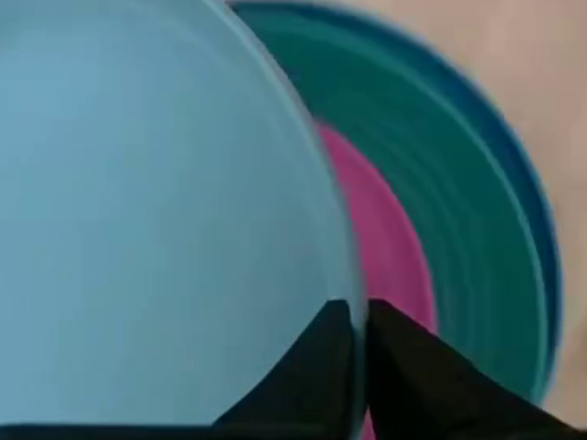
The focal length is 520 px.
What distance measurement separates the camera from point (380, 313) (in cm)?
9.6

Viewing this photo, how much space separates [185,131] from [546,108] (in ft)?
0.582

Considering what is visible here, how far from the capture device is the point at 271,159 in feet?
0.400

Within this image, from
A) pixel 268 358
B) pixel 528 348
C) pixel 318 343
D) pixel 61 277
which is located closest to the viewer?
pixel 318 343

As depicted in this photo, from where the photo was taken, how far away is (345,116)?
0.237 m

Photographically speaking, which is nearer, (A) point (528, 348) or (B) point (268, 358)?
(B) point (268, 358)

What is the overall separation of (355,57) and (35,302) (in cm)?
16.2

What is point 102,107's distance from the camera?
139 millimetres

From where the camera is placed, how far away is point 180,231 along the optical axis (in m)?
0.133

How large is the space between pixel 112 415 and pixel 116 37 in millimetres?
102

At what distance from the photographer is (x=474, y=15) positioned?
0.234 m

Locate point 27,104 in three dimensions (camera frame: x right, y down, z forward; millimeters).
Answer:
(-75, -33, 147)

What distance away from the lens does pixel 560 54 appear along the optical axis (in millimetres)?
230

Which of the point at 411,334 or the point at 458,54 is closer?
the point at 411,334

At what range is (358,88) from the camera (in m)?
0.233

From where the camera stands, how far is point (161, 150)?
13.4cm

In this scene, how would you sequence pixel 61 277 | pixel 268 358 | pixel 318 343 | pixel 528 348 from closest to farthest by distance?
1. pixel 318 343
2. pixel 268 358
3. pixel 61 277
4. pixel 528 348

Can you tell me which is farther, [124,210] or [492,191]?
[492,191]

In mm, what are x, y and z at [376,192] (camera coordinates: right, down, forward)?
(38, -12, 236)

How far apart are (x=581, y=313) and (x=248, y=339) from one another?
0.184 metres

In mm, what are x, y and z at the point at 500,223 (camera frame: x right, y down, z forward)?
(91, 1, 224)

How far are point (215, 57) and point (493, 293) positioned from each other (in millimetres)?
164

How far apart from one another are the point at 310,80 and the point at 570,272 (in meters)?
0.150
